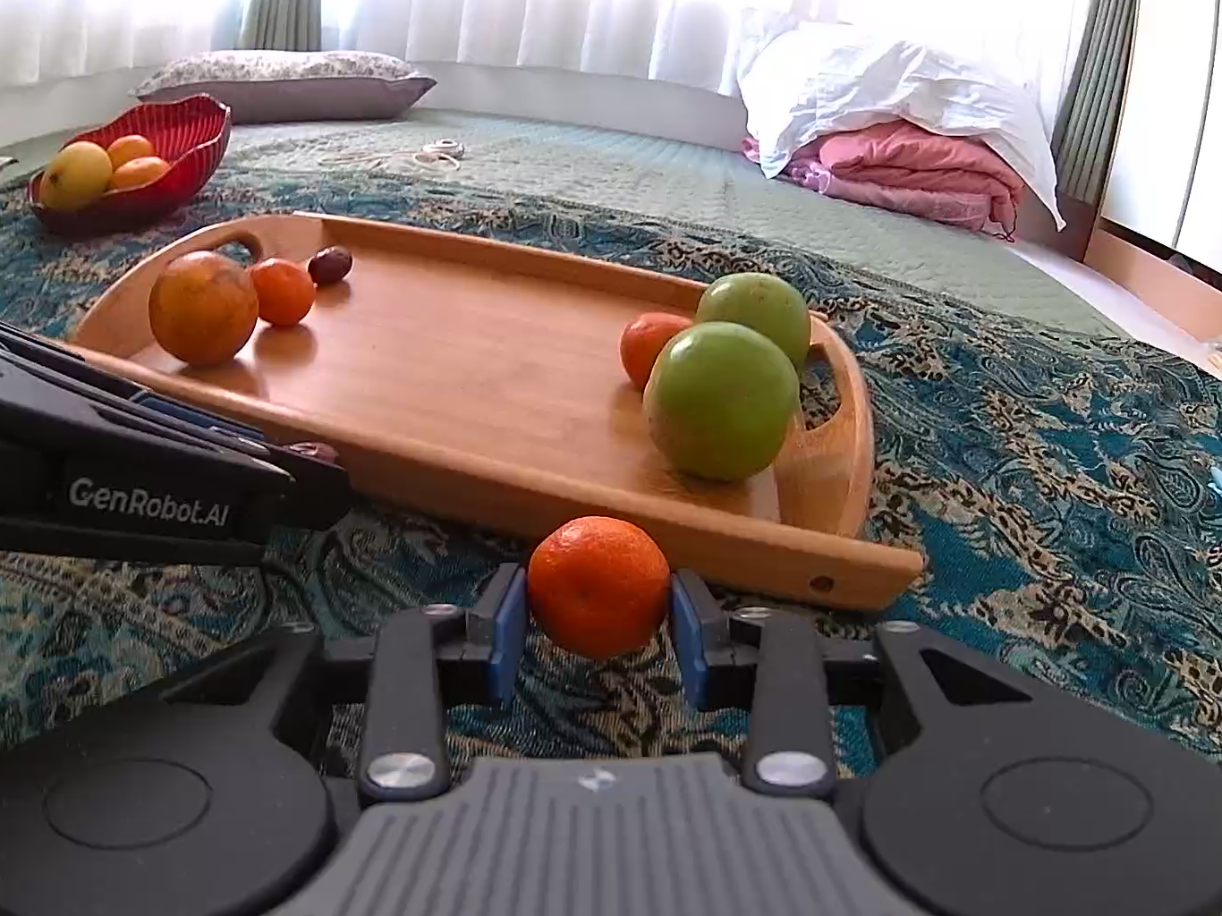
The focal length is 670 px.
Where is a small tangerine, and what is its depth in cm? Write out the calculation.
Position in the image: (599, 587)
Edge pixels: (589, 659), (605, 517)
Size in the image = sqrt((605 - 589)^2 + (659 - 517)^2) = 143 px
Physical size ≈ 3.1 cm
Depth = focal length * physical size / size in the image = 670 * 3.1 / 143 = 14.5 cm
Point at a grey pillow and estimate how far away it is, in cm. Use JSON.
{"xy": [286, 83], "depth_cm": 116.4}
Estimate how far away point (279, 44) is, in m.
1.426
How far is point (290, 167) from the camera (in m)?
0.735
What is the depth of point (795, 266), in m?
0.542
